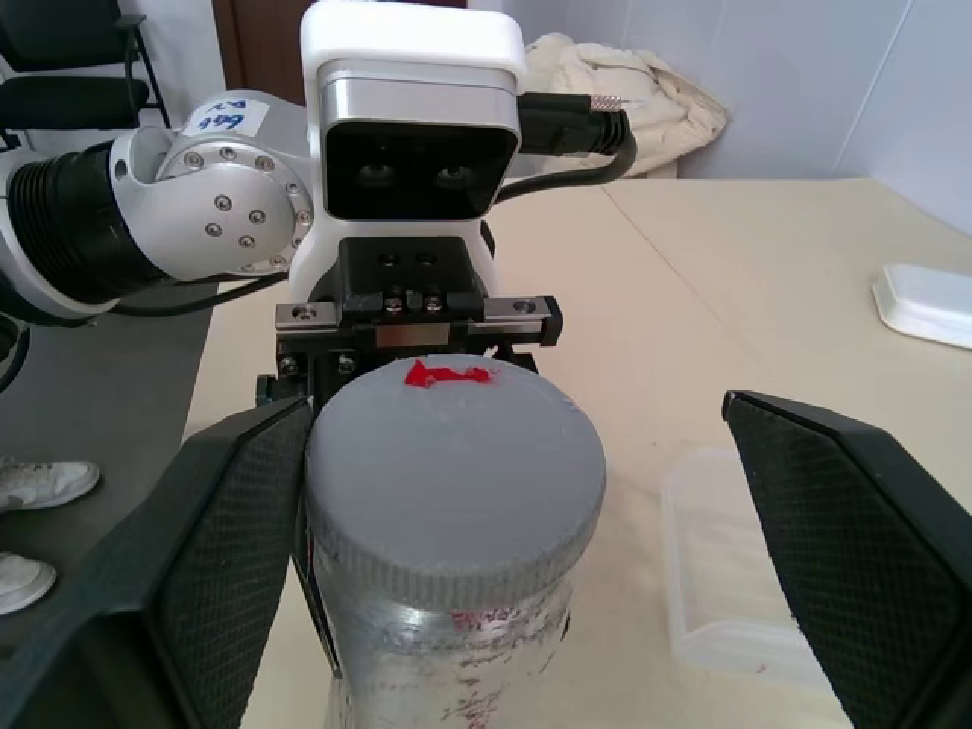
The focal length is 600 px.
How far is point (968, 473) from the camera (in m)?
0.362
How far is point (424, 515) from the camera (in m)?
0.081
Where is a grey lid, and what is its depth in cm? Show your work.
Position in the image: (457, 492)
Edge pixels: (307, 482), (605, 482)
Size in pixels = 605 - 307 = 298 px
Actual size: about 4.5 cm
Distance from the camera = focal length * actual size / size in pixels = 600 * 4.5 / 298 = 9.1 cm
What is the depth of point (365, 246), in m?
0.159
